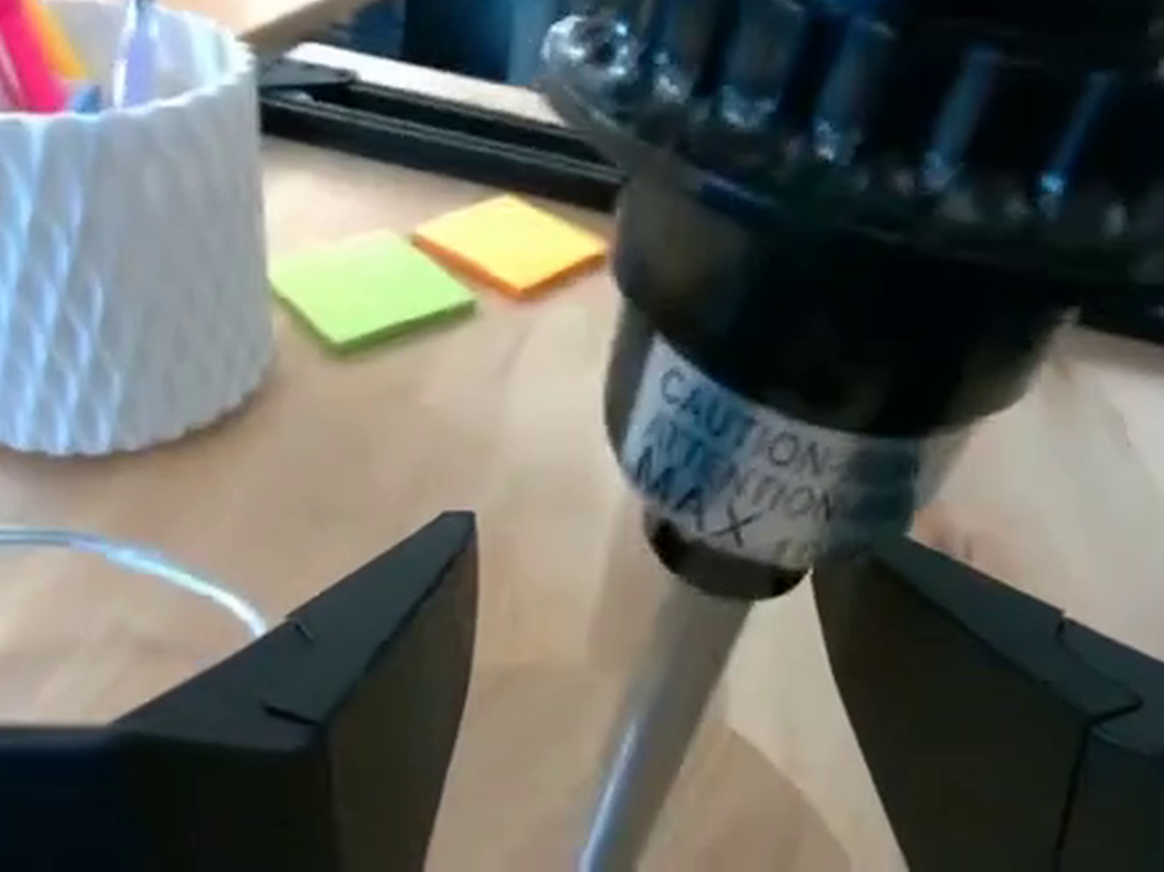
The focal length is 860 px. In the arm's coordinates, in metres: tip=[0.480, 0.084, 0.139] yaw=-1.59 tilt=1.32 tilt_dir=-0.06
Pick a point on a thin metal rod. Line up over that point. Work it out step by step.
Thin metal rod: at (652, 711)
Where the gripper would land: below the image
Error right in the image ≈ -0.002 m
Error up in the image ≈ -0.020 m (measured in the arm's xy plane; from this camera angle, the point appears above the landing spot)
Image right, in the arm's axes = (cos(yaw), sin(yaw)) = (cos(-1.59), sin(-1.59)) = (-0.019, -1.000)
Image up, in the arm's axes = (-sin(yaw), cos(yaw)) = (1.000, -0.019)
Move = error right × image right + error up × image up = -0.002 × (-0.019, -1.000) + (-0.020) × (1.000, -0.019) = (-0.020, 0.002) m
Goal = tip + move = (0.480, 0.084) + (-0.020, 0.002) = (0.460, 0.086) m
Distance to move = √((-0.020)² + 0.002²) = 0.02010 m
Lined up before the move (within 0.02 m)? 0.02010 ≥ 0.02, so no
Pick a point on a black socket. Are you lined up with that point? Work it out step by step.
Black socket: at (923, 232)
Where the gripper would land: below the image
Error right in the image ≈ 0.003 m
Error up in the image ≈ -0.031 m (measured in the arm's xy plane; from this camera angle, the point appears above the landing spot)
Image right, in the arm's axes = (cos(yaw), sin(yaw)) = (cos(-1.59), sin(-1.59)) = (-0.019, -1.000)
Image up, in the arm's axes = (-sin(yaw), cos(yaw)) = (1.000, -0.019)
Move = error right × image right + error up × image up = 0.003 × (-0.019, -1.000) + (-0.031) × (1.000, -0.019) = (-0.031, -0.002) m
Goal = tip + move = (0.480, 0.084) + (-0.031, -0.002) = (0.449, 0.082) m
Distance to move = √((-0.031)² + (-0.002)²) = 0.031 m
Lined up (within 0.02 m)? 0.031 ≥ 0.02, so no
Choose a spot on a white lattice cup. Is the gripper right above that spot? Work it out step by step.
White lattice cup: at (59, 208)
Where the gripper would land: below the image
Error right in the image ≈ -0.152 m
Error up in the image ≈ 0.146 m
Image right, in the arm's axes = (cos(yaw), sin(yaw)) = (cos(-1.59), sin(-1.59)) = (-0.019, -1.000)
Image up, in the arm's axes = (-sin(yaw), cos(yaw)) = (1.000, -0.019)
Move = error right × image right + error up × image up = -0.152 × (-0.019, -1.000) + 0.146 × (1.000, -0.019) = (0.149, 0.149) m
Goal = tip + move = (0.480, 0.084) + (0.149, 0.149) = (0.629, 0.233) m
Distance to move = √(0.149² + 0.149²) = 0.211 m
Lined up (within 0.02 m)? 0.211 ≥ 0.02, so no
